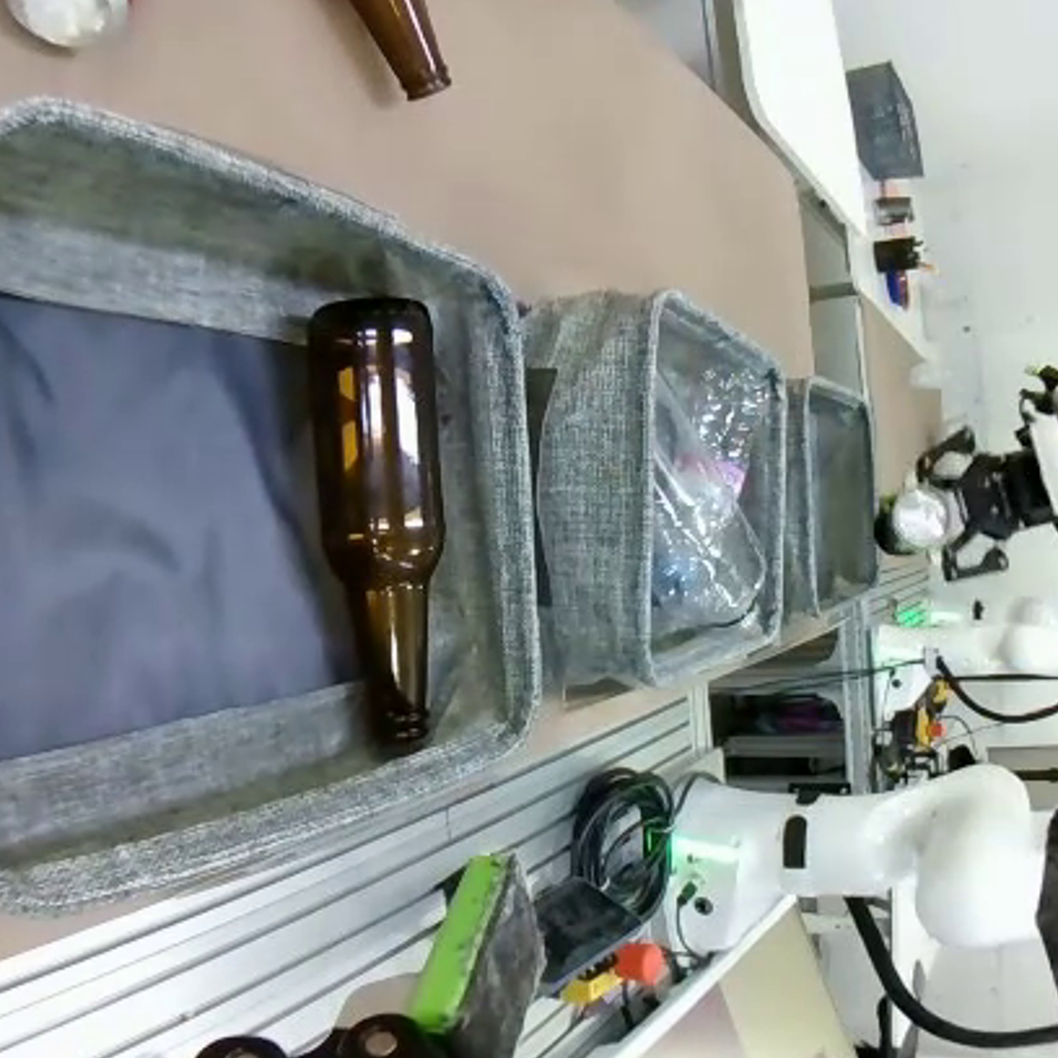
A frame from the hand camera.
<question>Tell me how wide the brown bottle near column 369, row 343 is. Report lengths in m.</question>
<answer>Looks like 0.052 metres.</answer>
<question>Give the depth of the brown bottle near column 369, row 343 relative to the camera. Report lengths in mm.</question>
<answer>About 372 millimetres.</answer>
